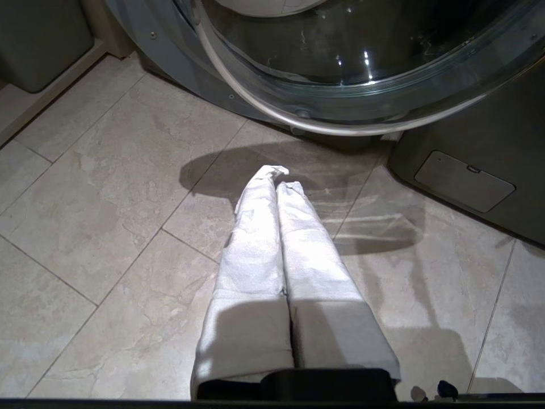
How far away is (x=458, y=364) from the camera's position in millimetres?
717

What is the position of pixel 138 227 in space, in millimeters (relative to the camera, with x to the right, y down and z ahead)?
(-298, 51, 804)

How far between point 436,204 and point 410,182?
0.08m

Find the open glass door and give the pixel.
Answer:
(360,62)

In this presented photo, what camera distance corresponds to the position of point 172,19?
1.267 feet

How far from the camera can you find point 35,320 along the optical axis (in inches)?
27.29

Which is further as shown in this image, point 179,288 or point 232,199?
point 232,199

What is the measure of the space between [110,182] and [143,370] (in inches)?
16.94

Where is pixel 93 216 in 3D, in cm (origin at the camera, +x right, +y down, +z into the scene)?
(-40.2, 2.6, 80.8)

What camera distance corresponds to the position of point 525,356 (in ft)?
2.41

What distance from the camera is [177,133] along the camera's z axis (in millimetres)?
937

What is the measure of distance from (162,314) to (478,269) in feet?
2.17

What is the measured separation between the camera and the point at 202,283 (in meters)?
0.75

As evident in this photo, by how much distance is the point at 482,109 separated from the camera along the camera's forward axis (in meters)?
0.65

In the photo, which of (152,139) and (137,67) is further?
(137,67)

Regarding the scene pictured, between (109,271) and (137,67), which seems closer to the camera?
(109,271)

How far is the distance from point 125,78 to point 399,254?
848 mm

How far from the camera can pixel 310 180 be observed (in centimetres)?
89.3
